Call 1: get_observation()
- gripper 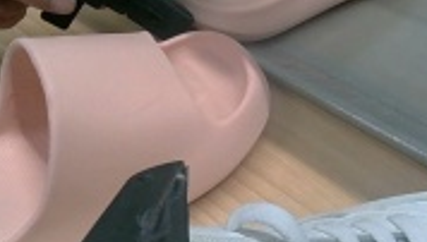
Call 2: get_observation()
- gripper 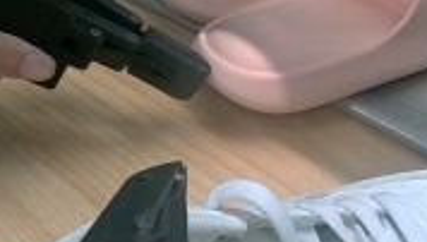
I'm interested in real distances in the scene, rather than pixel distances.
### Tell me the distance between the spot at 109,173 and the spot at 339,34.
16.1 centimetres

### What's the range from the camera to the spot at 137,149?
31.1 centimetres

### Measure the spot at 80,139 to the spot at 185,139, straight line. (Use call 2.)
6.3 centimetres

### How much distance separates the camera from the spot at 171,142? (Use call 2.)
31.3 centimetres

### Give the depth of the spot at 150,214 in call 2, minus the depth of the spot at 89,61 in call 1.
-18.1 centimetres

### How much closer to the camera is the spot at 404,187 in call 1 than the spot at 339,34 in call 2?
4.4 centimetres

